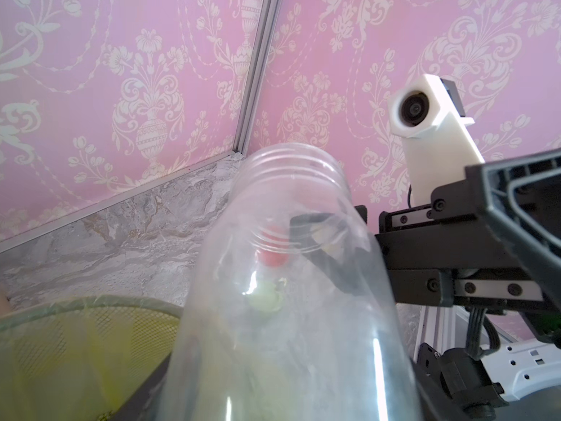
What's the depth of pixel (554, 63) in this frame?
It's 41.4 centimeters away.
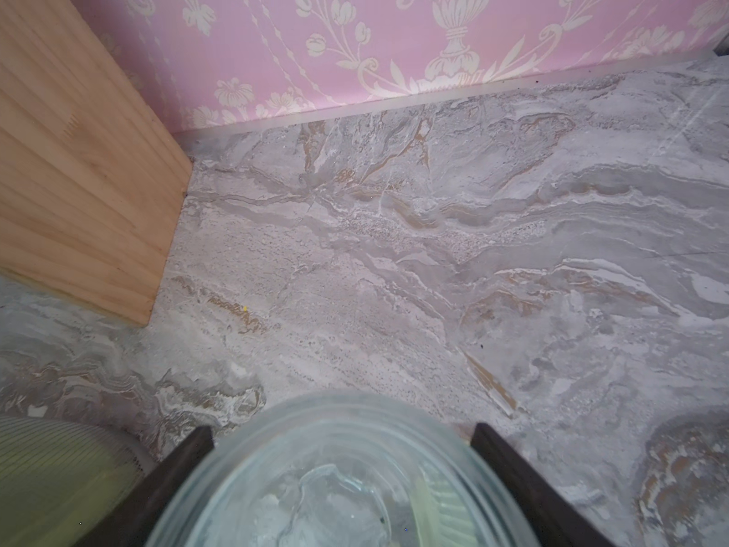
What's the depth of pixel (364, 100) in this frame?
It's 39.3 centimeters away.
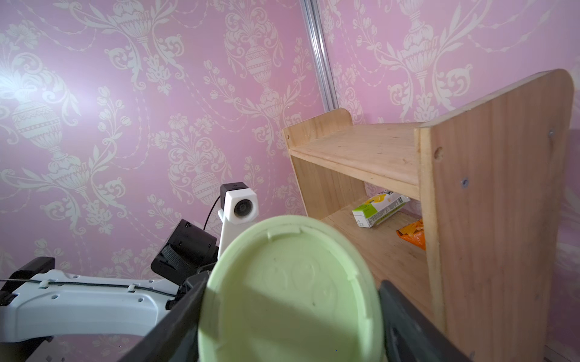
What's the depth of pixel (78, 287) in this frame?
It's 26.7 centimeters away.
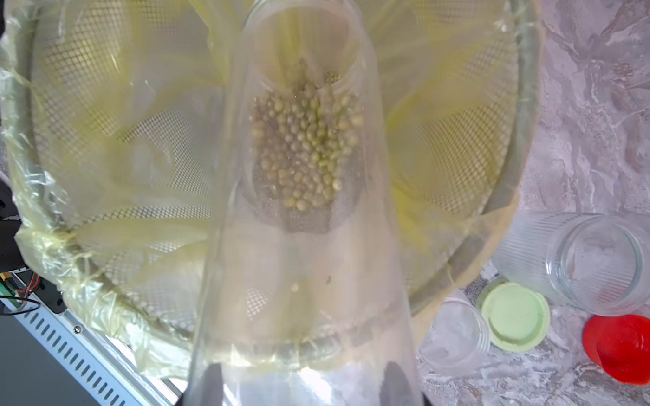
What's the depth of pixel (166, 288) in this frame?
It's 14.4 centimeters away.
